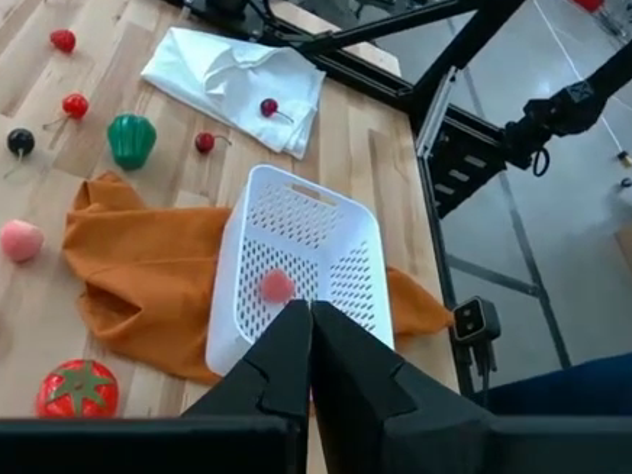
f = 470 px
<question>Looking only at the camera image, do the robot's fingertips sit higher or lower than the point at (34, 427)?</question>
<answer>In the camera image, the robot's fingertips appear higher than the point at (34, 427).</answer>
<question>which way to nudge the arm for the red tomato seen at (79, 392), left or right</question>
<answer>Confirmed: left.</answer>
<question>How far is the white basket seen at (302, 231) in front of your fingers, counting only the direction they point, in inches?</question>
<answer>Looks like 15.7 in.</answer>
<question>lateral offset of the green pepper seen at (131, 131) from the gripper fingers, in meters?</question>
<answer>0.157 m left, more or less.</answer>
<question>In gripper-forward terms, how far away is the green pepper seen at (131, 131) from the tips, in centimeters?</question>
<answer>Still 39.1 cm.</answer>
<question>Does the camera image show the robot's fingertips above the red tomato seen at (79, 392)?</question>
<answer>Yes.</answer>
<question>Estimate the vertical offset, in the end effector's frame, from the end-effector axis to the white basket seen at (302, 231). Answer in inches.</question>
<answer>Move 4.3 in down.</answer>
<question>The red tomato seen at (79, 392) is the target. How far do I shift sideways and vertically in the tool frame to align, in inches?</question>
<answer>You'd move 5.6 in left and 5.8 in down.</answer>
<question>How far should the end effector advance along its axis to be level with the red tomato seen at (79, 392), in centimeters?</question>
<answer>Close to 16.6 cm.</answer>
